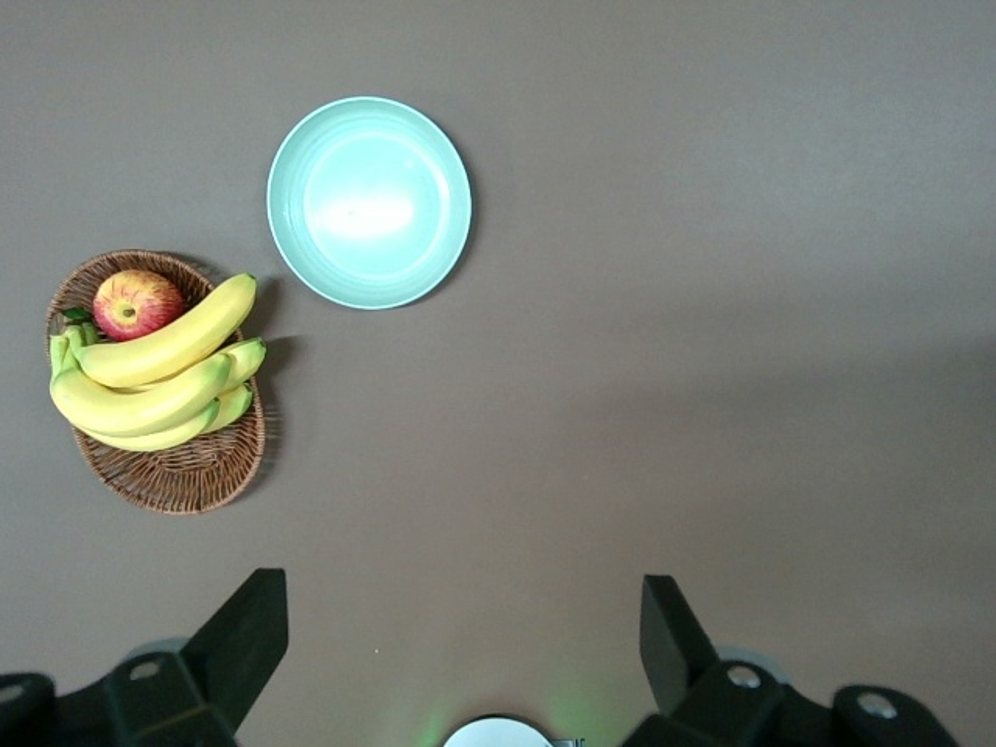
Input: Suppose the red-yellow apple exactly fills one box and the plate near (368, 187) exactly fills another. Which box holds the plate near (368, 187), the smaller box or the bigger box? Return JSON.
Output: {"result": "the bigger box"}
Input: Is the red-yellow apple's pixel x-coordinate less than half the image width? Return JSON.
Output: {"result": "yes"}
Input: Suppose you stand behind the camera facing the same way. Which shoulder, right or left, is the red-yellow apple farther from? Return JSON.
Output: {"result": "right"}
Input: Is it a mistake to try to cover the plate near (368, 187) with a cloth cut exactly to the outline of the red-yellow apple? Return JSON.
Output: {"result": "yes"}
